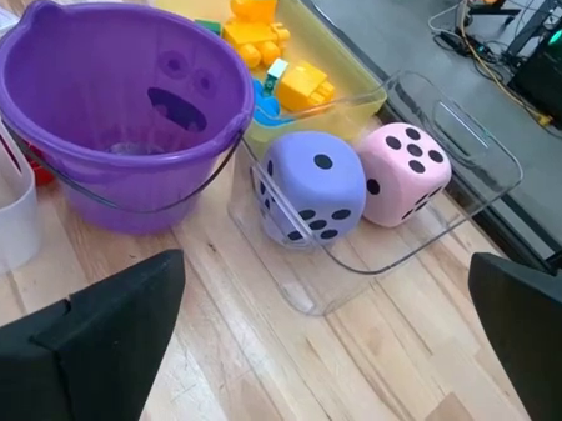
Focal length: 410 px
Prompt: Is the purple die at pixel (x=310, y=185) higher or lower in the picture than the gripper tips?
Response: Higher.

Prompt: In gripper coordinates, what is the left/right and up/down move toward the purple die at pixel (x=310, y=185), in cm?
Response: Right by 0.5 centimeters, down by 5.1 centimeters.

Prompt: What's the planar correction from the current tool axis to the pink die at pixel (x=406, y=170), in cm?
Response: Right by 9.7 centimeters, down by 5.4 centimeters.

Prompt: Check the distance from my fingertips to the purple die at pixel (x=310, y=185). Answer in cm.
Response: 22.3 centimeters.

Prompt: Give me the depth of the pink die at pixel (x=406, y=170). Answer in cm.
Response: 38.1 centimeters.

